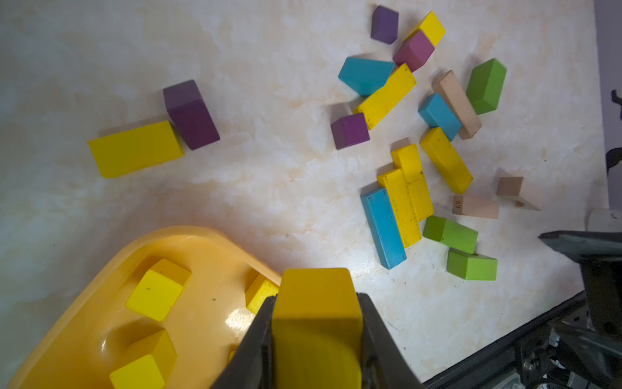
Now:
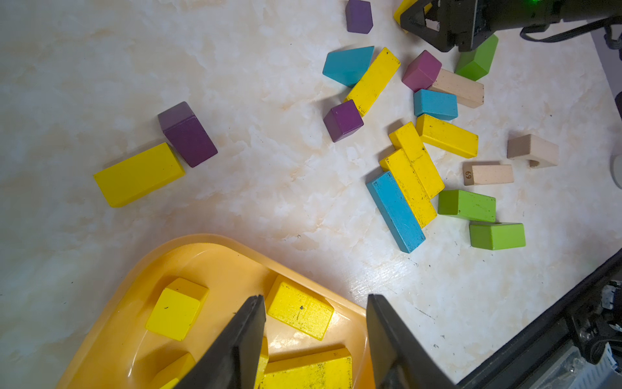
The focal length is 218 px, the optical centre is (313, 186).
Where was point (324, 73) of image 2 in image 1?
[339, 77]
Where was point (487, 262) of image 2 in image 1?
[458, 287]
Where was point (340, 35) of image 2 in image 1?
[363, 41]
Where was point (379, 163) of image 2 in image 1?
[377, 179]
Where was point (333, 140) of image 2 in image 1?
[337, 148]
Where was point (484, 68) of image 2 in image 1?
[491, 103]
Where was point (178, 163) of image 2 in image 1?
[178, 143]
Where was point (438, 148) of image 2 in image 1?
[435, 173]
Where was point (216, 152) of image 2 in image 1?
[218, 138]
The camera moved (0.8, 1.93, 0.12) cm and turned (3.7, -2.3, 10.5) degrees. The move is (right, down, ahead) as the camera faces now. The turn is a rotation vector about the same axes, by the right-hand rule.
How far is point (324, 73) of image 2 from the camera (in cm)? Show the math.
Match in image 1: (339, 77)
Lens distortion: small, but non-square pixels can throw off triangulation
Estimated depth ≈ 26.3 cm
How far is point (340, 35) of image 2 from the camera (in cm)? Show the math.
Match in image 1: (363, 41)
Lens distortion: small, but non-square pixels can throw off triangulation
Estimated depth ≈ 27.6 cm
